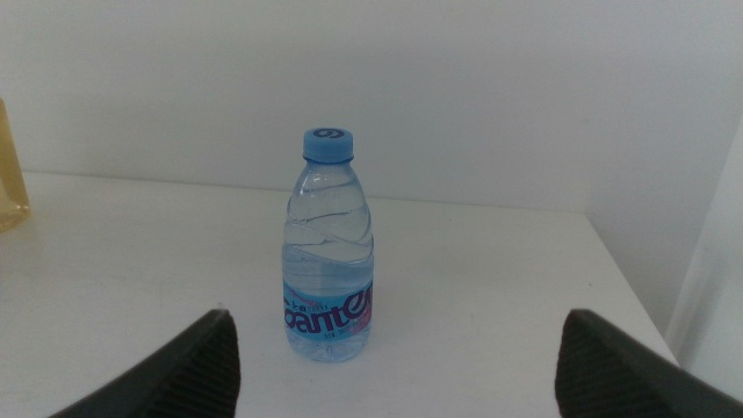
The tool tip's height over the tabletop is 18.3 centimetres.
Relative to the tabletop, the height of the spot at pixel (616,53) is 19.1 centimetres.
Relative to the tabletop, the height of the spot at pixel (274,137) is 6.6 centimetres.
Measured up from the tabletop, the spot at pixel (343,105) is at 11.3 centimetres.
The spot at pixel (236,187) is 0.0 centimetres above the tabletop.
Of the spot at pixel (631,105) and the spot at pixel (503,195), the spot at pixel (503,195) is lower.
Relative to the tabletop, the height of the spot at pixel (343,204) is 12.5 centimetres.
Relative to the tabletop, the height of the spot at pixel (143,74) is 13.1 centimetres.
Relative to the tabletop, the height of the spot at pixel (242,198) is 0.0 centimetres.
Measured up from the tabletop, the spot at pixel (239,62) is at 15.3 centimetres.
